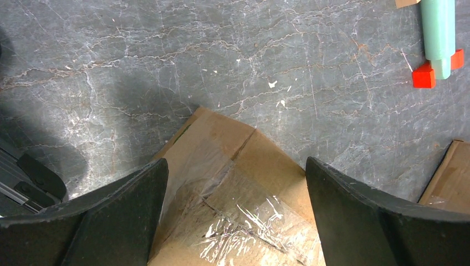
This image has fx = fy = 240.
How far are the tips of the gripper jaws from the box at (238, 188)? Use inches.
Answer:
0.7 in
